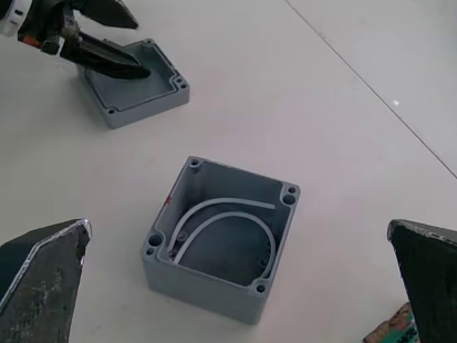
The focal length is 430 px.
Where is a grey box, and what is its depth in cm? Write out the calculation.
Position in the image: (227, 255)
Edges: (195, 303), (239, 170)
Size in the image = sqrt((239 - 195)^2 + (303 - 170)^2) = 140 px
Real size: about 8.3 cm
Distance from the camera = focal length * real size / size in the image = 430 * 8.3 / 140 = 25.5 cm
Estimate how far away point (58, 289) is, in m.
0.084
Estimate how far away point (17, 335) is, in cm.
6.7
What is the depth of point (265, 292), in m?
0.217
